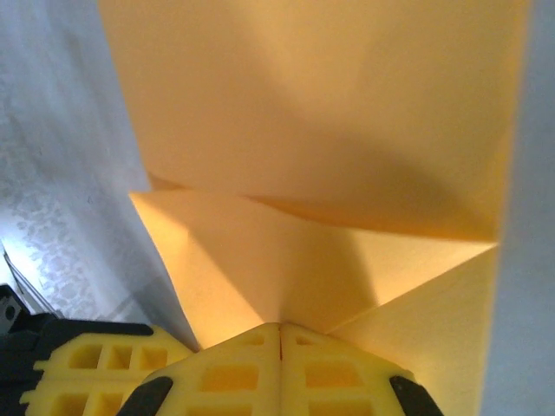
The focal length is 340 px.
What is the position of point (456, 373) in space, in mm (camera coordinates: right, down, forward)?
(32, 29, 61)

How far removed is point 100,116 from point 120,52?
0.110 ft

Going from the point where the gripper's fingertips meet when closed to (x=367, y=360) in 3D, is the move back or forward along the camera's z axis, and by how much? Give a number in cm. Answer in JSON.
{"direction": "back", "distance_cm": 2.4}

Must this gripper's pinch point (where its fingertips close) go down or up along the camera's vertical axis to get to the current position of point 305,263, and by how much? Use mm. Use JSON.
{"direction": "up", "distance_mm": 23}

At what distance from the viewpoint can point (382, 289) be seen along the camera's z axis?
0.219 feet

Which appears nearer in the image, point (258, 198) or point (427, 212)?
point (427, 212)

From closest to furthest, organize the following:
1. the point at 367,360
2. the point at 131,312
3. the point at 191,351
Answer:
the point at 367,360 < the point at 191,351 < the point at 131,312

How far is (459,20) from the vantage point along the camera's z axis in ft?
0.139

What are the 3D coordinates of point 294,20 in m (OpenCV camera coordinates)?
(0.003, -0.032, 0.057)

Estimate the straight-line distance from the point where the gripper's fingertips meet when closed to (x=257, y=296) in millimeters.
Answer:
13

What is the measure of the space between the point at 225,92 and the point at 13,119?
0.198 m

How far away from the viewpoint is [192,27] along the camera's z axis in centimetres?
7.5

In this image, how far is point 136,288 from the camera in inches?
6.52

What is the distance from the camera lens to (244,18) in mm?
64

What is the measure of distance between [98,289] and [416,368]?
0.210m

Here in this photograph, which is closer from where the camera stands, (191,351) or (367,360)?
(367,360)

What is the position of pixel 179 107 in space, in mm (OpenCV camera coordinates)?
(-25, -27, 89)

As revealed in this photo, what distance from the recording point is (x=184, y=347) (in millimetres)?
140

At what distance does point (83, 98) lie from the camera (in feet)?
0.413

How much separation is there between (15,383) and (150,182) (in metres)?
0.081

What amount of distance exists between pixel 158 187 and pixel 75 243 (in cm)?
13.7

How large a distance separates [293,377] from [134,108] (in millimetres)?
88

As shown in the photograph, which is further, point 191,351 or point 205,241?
point 191,351

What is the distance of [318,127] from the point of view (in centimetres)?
6.3

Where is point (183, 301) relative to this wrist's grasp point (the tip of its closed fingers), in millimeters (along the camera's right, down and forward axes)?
(-37, -1, 37)

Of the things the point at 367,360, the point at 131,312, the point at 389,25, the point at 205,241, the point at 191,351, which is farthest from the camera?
the point at 131,312

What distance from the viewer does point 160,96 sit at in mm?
93
